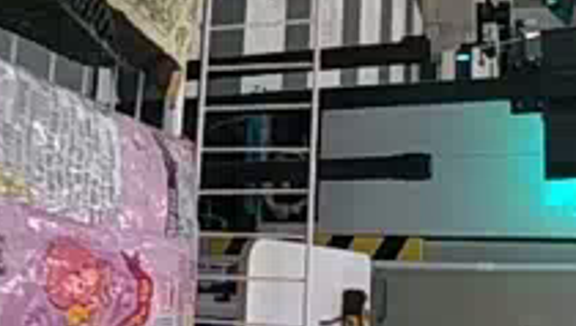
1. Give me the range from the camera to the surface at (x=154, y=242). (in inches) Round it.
approx. 11 in
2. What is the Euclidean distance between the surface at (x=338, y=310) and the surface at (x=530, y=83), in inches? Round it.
approx. 23 in
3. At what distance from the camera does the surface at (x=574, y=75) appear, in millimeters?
approx. 1136 mm
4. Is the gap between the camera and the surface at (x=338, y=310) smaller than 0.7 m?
no
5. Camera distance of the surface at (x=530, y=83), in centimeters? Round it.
approx. 116 cm
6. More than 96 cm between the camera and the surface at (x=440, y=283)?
yes
